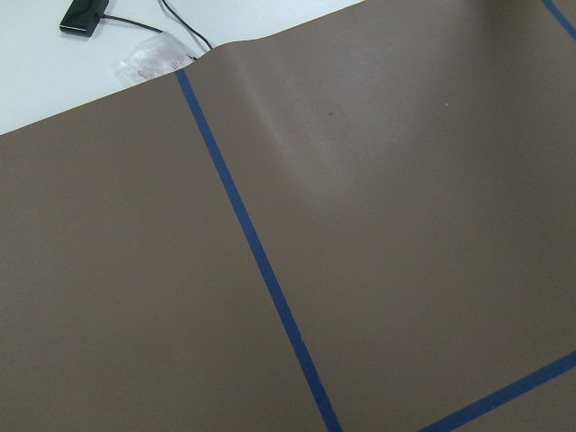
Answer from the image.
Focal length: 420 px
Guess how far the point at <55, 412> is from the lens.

329 mm

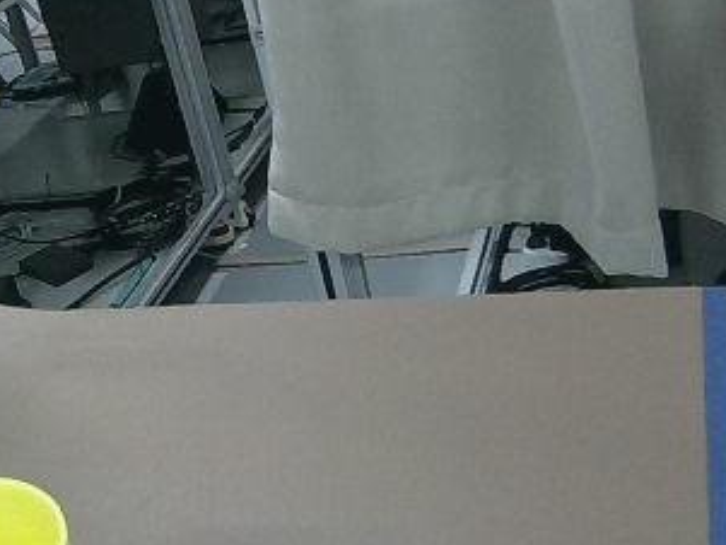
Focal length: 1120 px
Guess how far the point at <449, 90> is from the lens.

1098 mm

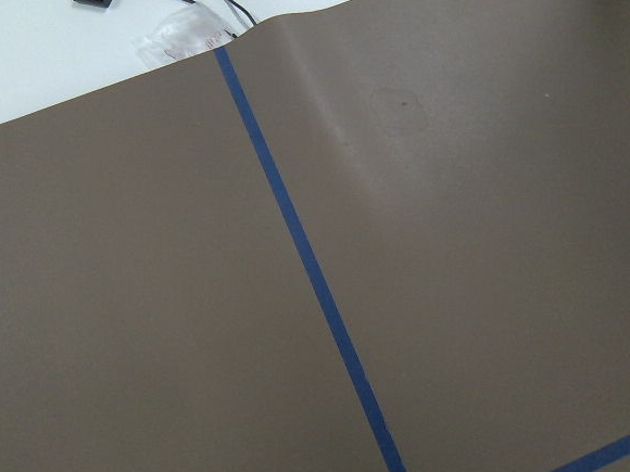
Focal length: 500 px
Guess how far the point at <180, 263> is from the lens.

373 mm

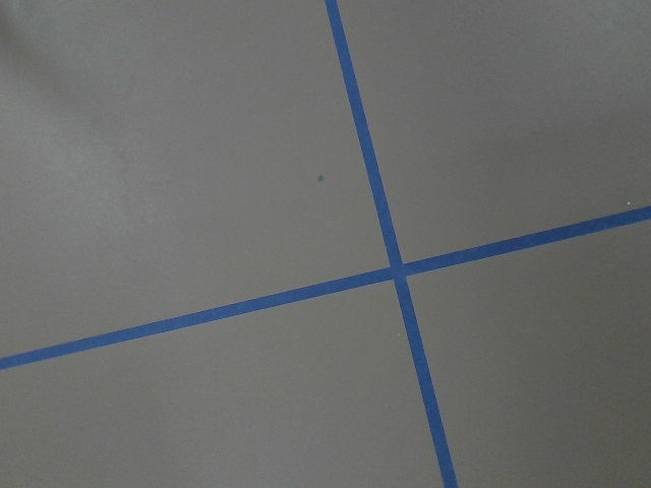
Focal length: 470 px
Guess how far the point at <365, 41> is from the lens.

405 mm

